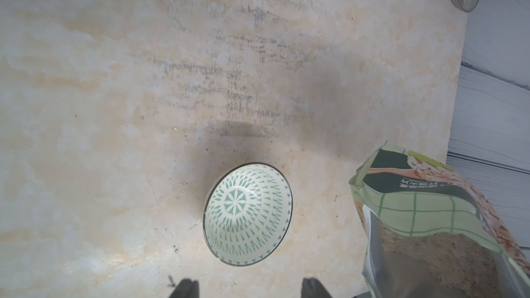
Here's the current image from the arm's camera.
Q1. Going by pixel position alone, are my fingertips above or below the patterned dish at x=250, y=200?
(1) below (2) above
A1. 1

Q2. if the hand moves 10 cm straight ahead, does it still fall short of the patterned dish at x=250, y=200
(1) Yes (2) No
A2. 1

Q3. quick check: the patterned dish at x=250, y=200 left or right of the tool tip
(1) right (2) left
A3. 1

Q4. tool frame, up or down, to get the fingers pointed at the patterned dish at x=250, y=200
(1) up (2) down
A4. 2

